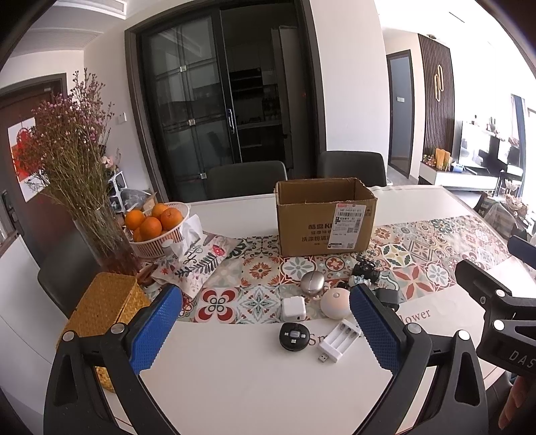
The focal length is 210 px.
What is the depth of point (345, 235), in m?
0.479
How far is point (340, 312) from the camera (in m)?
0.349
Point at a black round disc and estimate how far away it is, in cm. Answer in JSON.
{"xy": [294, 336], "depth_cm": 32.1}
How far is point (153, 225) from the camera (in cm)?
54.4
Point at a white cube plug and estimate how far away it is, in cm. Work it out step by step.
Pixel: (293, 309)
Edges: (280, 309), (306, 308)
Size in the image = sqrt((306 - 280)**2 + (309 - 308)**2) = 26 px
Actual size ~ 4.8 cm
Distance from the camera = focal length * actual size / size in the image = 210 * 4.8 / 26 = 38.8 cm
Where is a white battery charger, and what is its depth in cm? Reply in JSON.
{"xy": [338, 340], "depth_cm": 32.0}
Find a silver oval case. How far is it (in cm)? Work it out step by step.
Pixel: (312, 283)
Edges: (300, 280), (323, 286)
Size in the image = sqrt((323 - 300)**2 + (286 - 280)**2) = 24 px
Actual size ~ 5.1 cm
Distance from the camera = focal length * actual size / size in the image = 210 * 5.1 / 24 = 44.6 cm
